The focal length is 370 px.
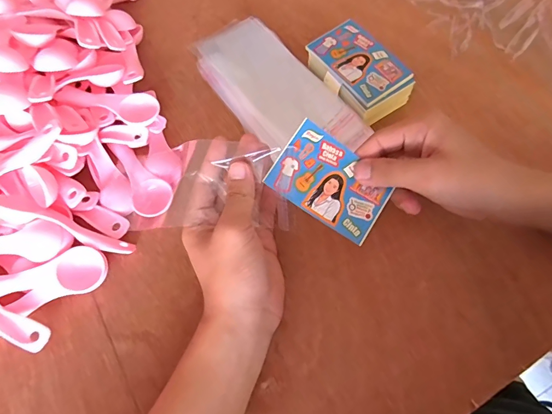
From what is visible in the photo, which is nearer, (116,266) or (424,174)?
(424,174)

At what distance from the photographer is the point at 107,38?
1.230 ft

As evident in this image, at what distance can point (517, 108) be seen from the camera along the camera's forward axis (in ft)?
1.25

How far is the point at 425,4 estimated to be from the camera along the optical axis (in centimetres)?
44.6

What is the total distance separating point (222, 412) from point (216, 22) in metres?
0.40

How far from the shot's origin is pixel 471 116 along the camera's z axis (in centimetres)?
38.1

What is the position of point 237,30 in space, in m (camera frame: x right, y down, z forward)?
(-0.042, -0.194, 0.411)

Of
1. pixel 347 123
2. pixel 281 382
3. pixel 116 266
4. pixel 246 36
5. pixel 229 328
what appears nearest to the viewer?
pixel 229 328

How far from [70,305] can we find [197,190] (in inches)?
5.64

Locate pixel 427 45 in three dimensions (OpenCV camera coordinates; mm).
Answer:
(174, -185, 420)

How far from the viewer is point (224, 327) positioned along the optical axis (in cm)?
24.7

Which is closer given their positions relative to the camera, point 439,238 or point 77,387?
point 77,387

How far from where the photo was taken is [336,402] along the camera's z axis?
0.28 meters

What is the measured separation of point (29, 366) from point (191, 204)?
17.7cm

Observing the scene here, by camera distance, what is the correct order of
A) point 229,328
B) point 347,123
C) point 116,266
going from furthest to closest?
point 347,123
point 116,266
point 229,328

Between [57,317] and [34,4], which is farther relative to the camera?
[34,4]

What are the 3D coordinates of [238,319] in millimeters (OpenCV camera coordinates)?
(-24, 73, 247)

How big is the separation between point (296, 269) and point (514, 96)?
0.30 meters

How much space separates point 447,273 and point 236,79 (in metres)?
0.28

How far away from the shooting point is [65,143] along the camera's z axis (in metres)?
0.32

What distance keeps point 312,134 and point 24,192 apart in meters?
0.25

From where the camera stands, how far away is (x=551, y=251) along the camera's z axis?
322mm

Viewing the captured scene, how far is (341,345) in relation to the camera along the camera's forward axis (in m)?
0.30
